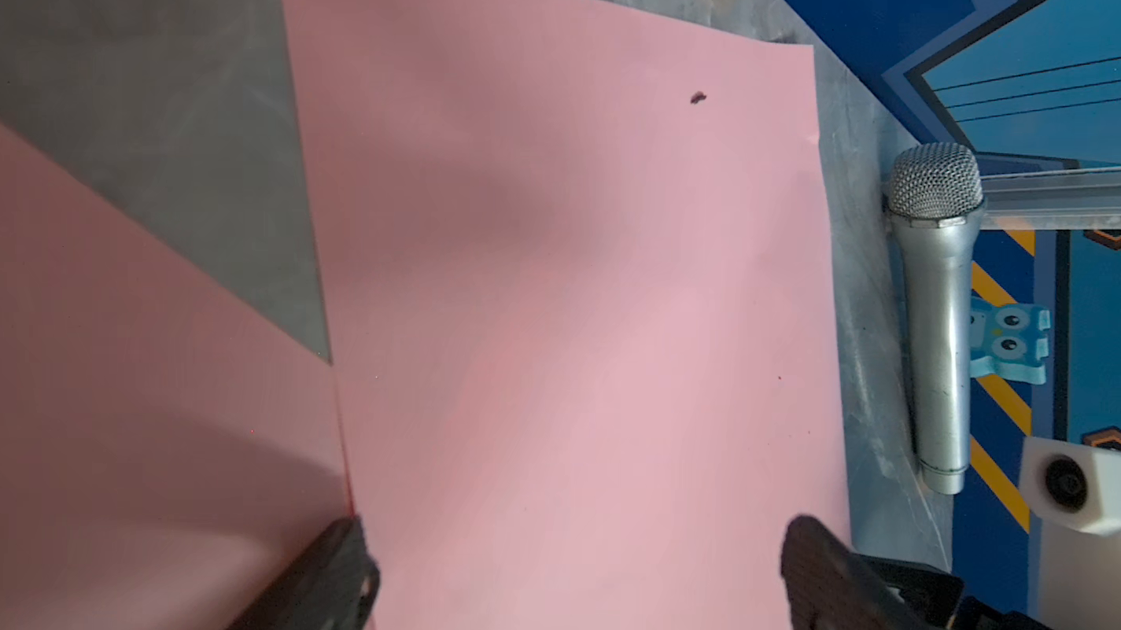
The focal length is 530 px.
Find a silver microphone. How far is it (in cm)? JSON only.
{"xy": [934, 178], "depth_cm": 29.0}
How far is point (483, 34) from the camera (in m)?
0.117
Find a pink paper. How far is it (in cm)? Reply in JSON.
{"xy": [94, 457], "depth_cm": 7.3}
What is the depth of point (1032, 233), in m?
0.529
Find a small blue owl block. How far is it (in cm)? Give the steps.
Position in the image: (1007, 339)
Opposite edges: (1005, 378), (1013, 304)
Size in the image = sqrt((1013 - 1005)^2 + (378 - 304)^2) = 74 px
Real size: about 5.0 cm
Distance = focal length * real size / size in the image = 530 * 5.0 / 74 = 35.8 cm
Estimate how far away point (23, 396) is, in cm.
6.8
